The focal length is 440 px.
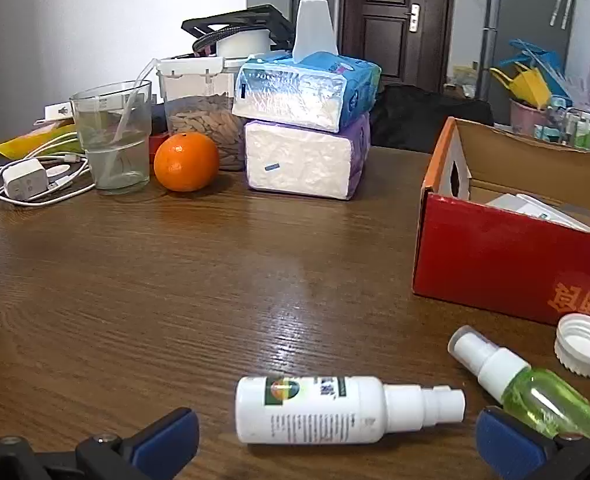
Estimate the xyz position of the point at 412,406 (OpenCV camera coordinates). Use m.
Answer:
(0.047, 0.066, 0.162)

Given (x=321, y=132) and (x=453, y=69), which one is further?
(x=453, y=69)

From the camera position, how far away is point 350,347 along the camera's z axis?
0.745ft

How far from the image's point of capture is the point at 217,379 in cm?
20.8

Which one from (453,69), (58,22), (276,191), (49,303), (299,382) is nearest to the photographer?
(299,382)

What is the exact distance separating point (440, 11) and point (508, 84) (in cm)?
204.0

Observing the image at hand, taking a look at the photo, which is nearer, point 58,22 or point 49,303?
point 49,303

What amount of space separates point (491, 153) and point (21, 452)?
44.6 centimetres

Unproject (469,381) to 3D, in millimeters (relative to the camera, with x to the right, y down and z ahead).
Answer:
(89, 71, 201)

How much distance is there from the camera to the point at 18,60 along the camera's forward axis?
9.737 feet

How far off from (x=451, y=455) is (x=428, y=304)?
0.360ft

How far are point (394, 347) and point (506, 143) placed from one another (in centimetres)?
28.4

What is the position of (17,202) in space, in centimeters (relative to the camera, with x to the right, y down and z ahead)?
(-30.1, -5.1, 40.6)

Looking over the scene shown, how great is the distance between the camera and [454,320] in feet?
0.801

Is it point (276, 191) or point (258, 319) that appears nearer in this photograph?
point (258, 319)

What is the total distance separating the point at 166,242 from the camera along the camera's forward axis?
1.091ft

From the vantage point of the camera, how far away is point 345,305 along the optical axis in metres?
0.260

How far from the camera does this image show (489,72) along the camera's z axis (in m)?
2.442

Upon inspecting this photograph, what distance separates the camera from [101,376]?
209 mm

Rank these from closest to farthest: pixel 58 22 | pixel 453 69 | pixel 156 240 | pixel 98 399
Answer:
pixel 98 399 → pixel 156 240 → pixel 58 22 → pixel 453 69

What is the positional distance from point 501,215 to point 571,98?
2.176m

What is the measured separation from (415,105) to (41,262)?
5.046ft

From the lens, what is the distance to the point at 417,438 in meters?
0.173
